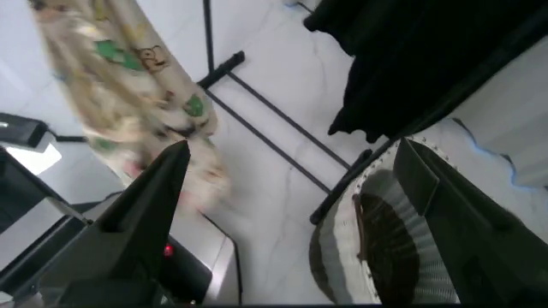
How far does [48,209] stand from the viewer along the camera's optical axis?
1.552 feet

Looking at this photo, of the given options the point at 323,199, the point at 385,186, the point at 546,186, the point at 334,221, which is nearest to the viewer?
the point at 334,221

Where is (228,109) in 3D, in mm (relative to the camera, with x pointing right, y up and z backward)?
(-180, 186, -1165)

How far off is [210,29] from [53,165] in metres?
0.721

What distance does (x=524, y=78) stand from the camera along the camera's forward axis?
0.995m

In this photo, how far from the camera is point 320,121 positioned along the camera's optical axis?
120.5 centimetres

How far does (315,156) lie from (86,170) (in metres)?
0.845

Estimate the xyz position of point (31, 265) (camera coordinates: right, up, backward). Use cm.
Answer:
(-38.4, -18.0, -44.0)

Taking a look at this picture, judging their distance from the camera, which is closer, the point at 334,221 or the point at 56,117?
the point at 334,221

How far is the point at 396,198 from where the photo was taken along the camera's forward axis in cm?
89.3

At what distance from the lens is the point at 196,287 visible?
67.2 cm

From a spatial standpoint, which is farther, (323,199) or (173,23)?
(173,23)

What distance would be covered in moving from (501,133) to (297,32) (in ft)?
3.365

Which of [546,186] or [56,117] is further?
[546,186]

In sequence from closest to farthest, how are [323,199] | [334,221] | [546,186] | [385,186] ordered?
1. [334,221]
2. [385,186]
3. [323,199]
4. [546,186]

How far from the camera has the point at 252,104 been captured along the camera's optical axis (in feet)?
3.905

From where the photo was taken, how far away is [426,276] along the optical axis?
794mm

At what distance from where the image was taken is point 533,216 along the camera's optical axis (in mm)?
1188

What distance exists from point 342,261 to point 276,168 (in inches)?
19.13

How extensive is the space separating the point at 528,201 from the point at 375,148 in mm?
735

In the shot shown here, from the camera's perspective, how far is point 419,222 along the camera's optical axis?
830mm

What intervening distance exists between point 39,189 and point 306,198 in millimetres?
794

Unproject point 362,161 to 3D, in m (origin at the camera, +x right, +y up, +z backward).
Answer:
(0.369, -0.031, -1.126)
